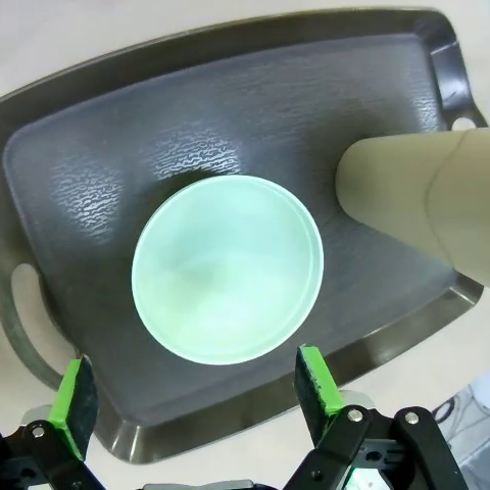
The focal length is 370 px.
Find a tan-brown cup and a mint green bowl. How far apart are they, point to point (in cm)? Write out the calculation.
Tan-brown cup: pixel (468, 196), depth ≈ 13.5 cm
Mint green bowl: pixel (227, 273), depth ≈ 22.1 cm
Offset across the image ≈ 10.9 cm
Depth offset = 22.1 − 13.5 = 8.6 cm
Straight-line distance = √(offset across the image² + depth offset²) = √(10.9² + 8.6²) = 13.9 cm
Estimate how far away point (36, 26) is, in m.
0.192
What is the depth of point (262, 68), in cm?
23.2
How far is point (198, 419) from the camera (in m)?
0.286
